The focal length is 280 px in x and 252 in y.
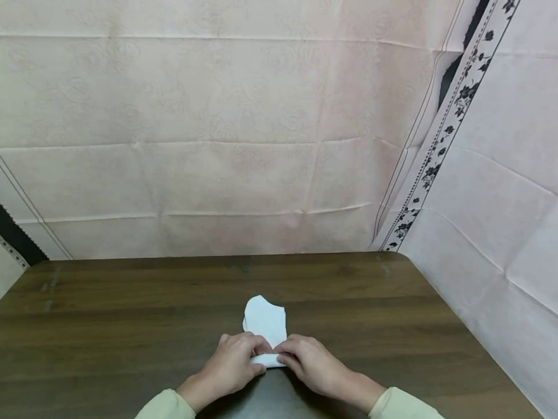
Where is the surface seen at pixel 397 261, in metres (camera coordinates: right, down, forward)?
(0.326, 0.161, 0.800)

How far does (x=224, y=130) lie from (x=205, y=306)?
41.2cm

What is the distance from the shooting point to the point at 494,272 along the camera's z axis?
570 mm

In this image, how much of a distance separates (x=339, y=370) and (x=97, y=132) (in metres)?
0.593

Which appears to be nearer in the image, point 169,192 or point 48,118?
point 48,118

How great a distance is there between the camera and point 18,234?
61.2 cm

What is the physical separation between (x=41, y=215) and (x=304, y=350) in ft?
2.023

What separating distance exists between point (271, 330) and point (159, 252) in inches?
14.49

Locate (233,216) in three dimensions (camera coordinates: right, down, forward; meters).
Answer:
(-0.108, 0.018, 0.644)

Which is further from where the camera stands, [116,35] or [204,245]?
[204,245]

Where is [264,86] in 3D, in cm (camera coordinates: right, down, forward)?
(-2.5, -23.2, 46.8)

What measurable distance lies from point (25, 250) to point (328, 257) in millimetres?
784

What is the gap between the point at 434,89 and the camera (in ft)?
1.695

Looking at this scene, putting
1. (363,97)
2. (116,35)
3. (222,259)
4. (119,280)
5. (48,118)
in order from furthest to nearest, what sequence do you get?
(222,259) → (119,280) → (363,97) → (48,118) → (116,35)

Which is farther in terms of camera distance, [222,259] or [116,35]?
[222,259]

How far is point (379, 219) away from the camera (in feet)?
2.474

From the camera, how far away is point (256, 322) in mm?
554

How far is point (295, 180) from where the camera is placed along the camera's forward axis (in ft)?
1.987

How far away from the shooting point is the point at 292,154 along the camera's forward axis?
1.842ft

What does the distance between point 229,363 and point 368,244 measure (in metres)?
0.532

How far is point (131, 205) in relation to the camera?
0.587 meters

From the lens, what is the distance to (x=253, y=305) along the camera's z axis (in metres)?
0.577

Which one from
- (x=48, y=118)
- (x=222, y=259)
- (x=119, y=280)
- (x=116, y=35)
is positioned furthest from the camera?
(x=222, y=259)
